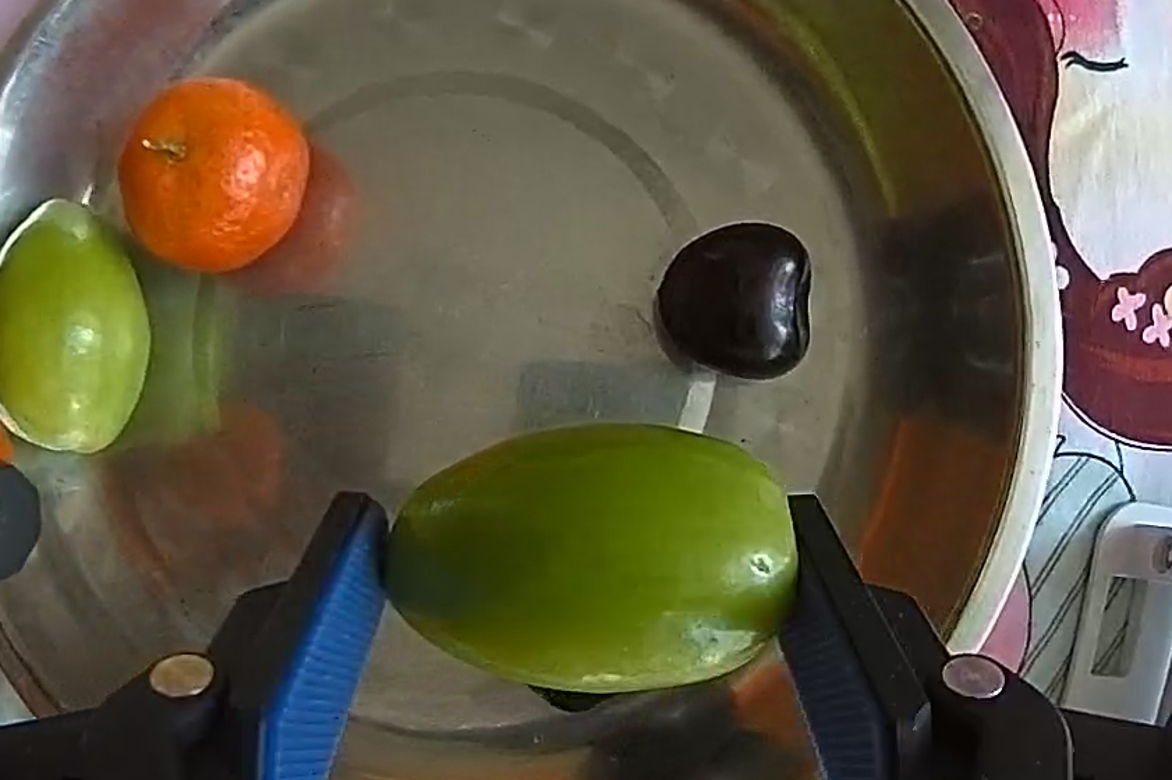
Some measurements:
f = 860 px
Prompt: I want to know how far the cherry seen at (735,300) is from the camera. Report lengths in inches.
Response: around 6.0 in

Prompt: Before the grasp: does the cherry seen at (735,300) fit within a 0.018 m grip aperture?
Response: no

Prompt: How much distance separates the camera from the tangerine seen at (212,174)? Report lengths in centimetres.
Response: around 15.2 cm

